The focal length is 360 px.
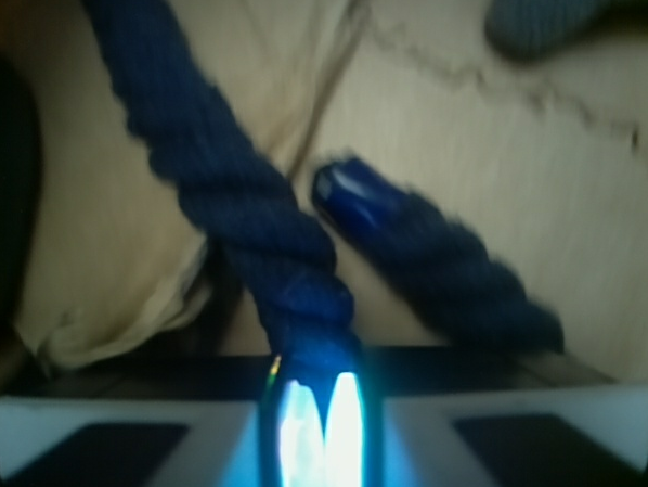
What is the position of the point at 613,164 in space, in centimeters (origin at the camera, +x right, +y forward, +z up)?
(5.9, 7.1, 1.6)

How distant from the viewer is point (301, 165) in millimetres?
78

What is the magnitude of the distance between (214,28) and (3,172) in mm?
61

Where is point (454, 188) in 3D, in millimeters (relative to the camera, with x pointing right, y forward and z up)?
(27, 75, 12)

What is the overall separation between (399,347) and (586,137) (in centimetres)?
5.8

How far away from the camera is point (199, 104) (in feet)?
0.262

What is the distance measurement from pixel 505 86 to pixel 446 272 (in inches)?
1.62

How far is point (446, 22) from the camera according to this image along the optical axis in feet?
0.250

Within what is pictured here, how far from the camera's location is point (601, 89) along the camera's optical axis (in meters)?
0.072

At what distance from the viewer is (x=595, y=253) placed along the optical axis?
0.234 ft

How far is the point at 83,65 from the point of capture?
8.6 cm

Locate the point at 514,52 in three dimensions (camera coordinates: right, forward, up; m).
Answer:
(0.039, 0.072, 0.039)

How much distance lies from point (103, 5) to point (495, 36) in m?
0.094

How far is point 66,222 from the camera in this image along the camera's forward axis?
0.084 m

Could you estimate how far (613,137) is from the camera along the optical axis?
0.234 ft

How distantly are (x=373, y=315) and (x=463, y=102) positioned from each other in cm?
4.8

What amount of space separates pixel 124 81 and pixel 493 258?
0.094m

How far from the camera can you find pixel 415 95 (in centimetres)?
7.7
